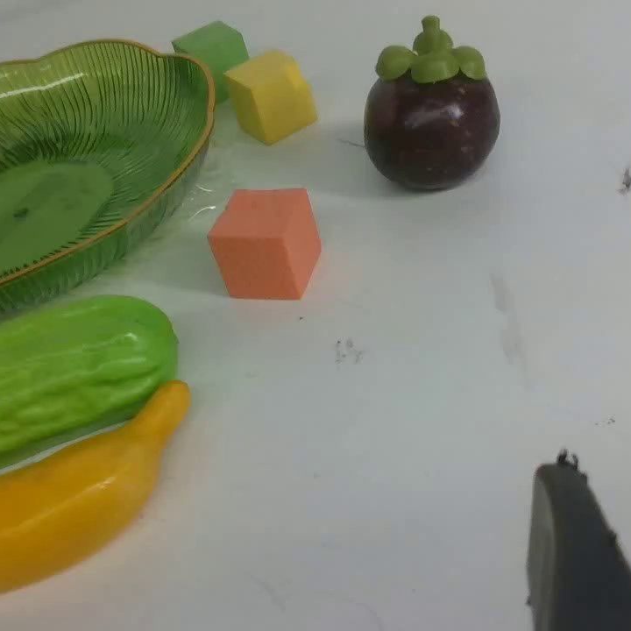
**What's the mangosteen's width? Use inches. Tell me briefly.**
Somewhere near 2.6 inches.

